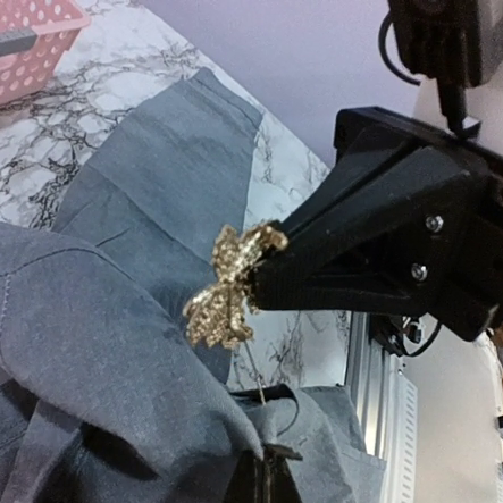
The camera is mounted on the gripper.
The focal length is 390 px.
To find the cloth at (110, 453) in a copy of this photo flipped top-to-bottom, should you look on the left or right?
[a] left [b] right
[a]
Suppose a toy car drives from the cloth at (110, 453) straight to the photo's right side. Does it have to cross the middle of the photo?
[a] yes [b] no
[a]
